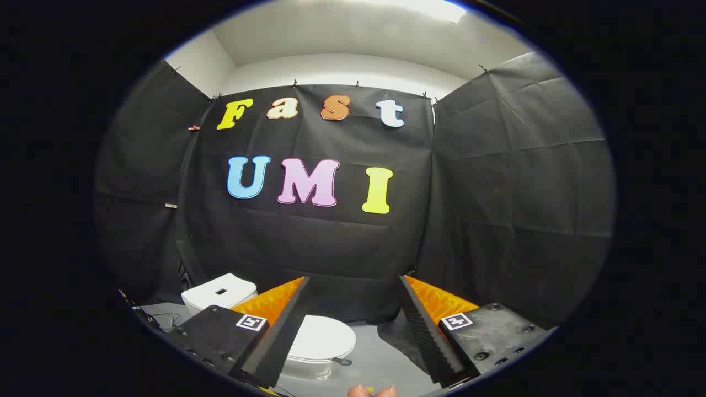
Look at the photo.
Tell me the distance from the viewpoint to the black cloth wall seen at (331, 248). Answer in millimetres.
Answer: 1021mm
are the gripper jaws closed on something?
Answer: No, the jaws are open with nothing held between them.
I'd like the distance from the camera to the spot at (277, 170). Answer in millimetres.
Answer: 1008mm
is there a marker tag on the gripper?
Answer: Yes, there's a black-and-white square tag on each side of the gripper.
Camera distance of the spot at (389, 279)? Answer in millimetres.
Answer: 1044mm
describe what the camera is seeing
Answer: A fisheye view past two gripper jaws with orange parts shows a space hung with black cloth, colourful letters on the back, and white items low down on a grey floor.
